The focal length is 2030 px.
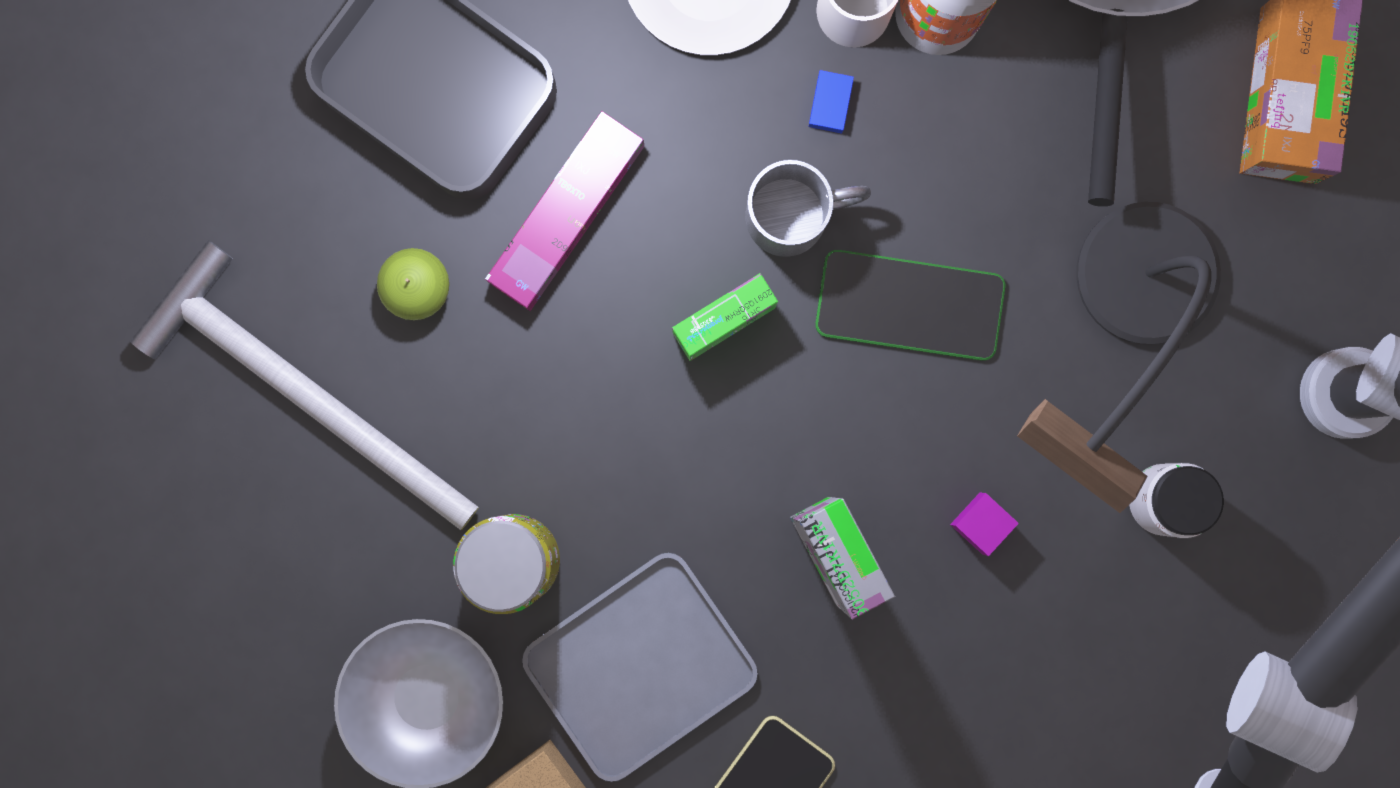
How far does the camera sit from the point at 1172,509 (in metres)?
1.673

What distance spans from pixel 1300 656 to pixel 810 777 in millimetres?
521

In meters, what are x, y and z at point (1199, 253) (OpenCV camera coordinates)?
(0.433, -0.122, 1.760)

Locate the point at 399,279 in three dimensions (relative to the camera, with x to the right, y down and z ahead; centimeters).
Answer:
(-25.5, -9.7, 171.9)

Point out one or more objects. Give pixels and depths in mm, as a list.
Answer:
- box (725, 317): 1703 mm
- bowl (418, 703): 1756 mm

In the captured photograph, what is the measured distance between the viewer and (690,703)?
1.757 m

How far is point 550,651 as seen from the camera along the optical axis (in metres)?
1.759

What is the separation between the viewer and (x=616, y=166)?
1742 millimetres

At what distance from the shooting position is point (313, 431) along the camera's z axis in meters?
1.769

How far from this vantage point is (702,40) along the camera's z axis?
69.66 inches

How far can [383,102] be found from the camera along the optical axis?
5.835 feet

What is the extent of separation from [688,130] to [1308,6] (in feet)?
1.763

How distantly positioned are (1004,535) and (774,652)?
0.223 m

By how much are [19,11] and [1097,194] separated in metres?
0.951

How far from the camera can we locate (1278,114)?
67.37 inches
